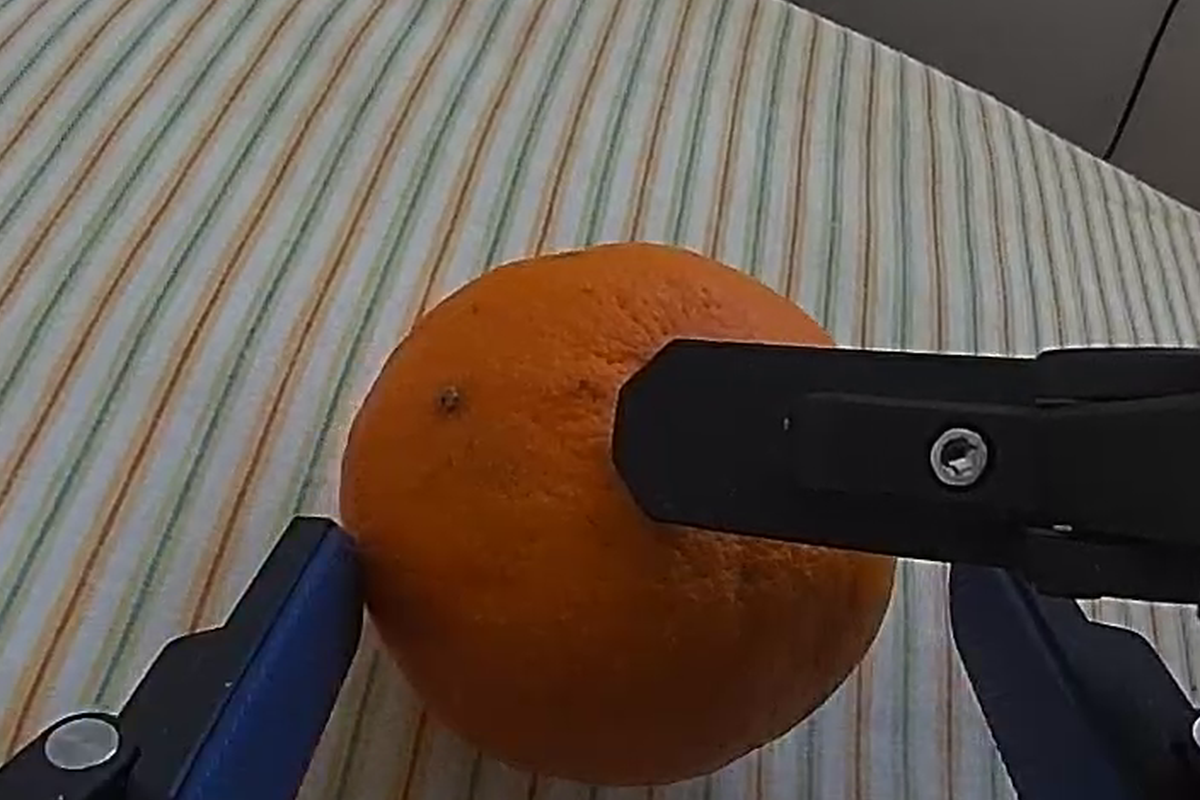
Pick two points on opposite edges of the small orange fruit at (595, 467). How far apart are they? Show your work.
True size ≈ 6.5 cm
Edges: (538, 257), (681, 777)
Size in the image = √((681 − 538)² + (777 − 257)²) = 539 px
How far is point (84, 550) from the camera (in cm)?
13.5
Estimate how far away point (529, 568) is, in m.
0.11
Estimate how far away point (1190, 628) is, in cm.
20.3
